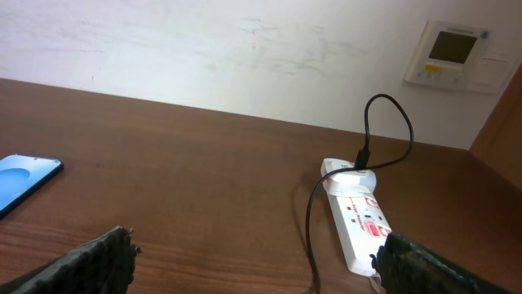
Query: Along the tool's pointing axis, how far past the tip is the phone? [millimetres]
Result: 218
Query: Exercise: find the lateral displacement from the fingertips to the phone. [millimetres]
Result: left by 298
